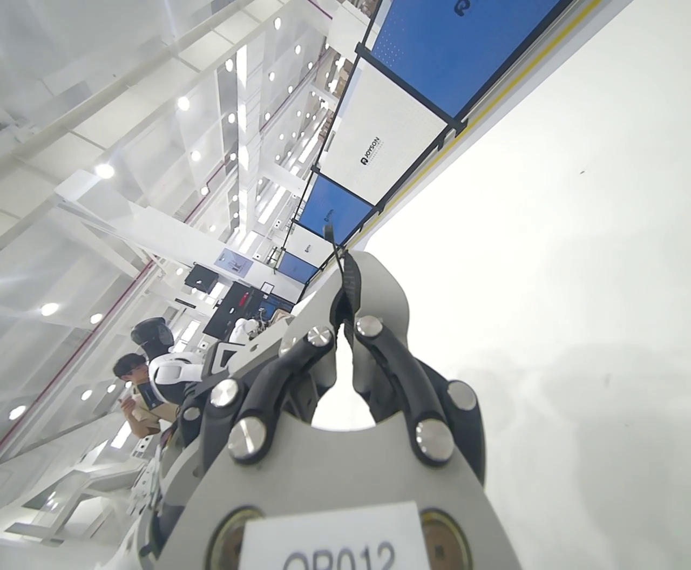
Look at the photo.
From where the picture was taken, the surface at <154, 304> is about 617.8 centimetres away.
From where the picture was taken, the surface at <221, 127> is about 629.8 centimetres away.
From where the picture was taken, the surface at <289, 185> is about 692.0 centimetres away.
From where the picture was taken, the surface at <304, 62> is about 695.7 centimetres away.
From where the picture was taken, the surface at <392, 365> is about 7.6 centimetres away.
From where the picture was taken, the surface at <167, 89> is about 472.7 centimetres away.
